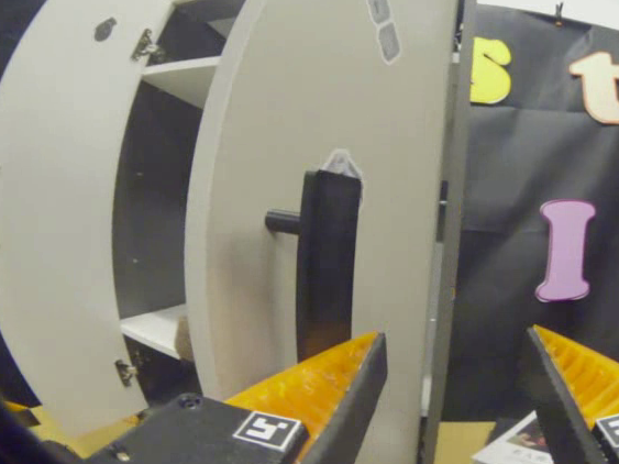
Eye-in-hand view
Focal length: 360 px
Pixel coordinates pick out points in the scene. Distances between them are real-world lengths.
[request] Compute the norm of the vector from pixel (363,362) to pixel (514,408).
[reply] 0.942 m
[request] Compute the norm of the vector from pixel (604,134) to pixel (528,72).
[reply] 0.296 m
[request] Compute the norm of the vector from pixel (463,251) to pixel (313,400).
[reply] 0.775 m
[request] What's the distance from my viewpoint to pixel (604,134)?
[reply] 0.634 m
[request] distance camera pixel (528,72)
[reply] 0.732 m
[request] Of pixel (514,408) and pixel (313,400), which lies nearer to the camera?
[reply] pixel (313,400)
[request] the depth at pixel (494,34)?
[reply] 0.768 m
